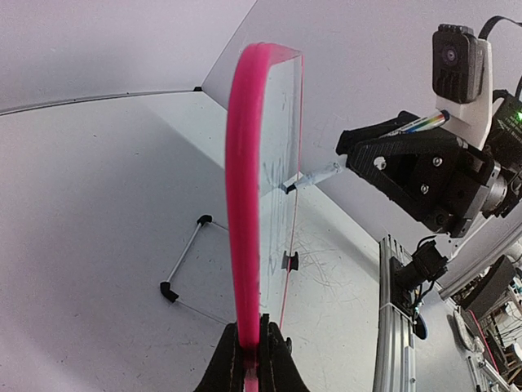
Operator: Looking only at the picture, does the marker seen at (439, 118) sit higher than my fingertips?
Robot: yes
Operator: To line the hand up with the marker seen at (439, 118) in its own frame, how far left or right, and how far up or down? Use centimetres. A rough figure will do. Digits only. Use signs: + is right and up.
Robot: [+13, +6]
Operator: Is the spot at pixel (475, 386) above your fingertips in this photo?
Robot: no
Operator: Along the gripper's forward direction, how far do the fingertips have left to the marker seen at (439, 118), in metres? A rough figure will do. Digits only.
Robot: 0.11
